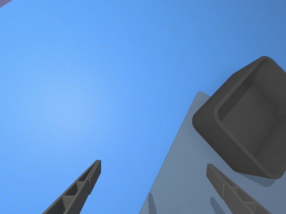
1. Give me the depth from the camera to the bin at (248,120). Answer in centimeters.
around 37.5 centimeters
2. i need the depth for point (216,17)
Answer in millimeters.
around 450 millimeters
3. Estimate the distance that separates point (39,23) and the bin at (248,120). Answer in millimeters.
around 529 millimeters
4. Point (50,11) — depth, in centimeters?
around 35.1 centimeters
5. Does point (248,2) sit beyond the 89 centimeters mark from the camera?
no
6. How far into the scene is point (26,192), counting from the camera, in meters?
around 0.259 meters
